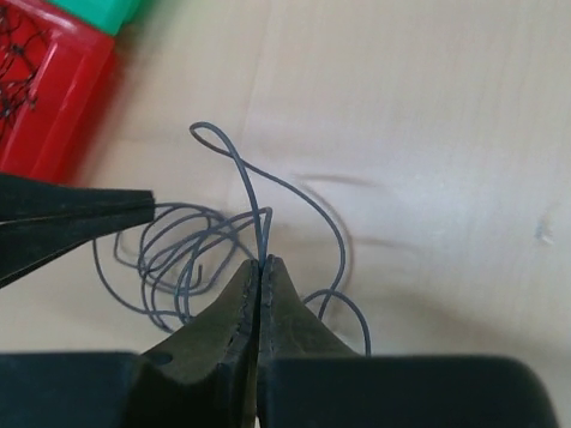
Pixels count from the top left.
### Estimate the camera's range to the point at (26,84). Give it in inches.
12.4 inches

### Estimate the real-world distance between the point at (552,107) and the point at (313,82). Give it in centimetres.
9.8 centimetres

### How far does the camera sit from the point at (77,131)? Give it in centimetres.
28.6 centimetres

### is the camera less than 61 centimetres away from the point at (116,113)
yes

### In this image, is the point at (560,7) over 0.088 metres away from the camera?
yes

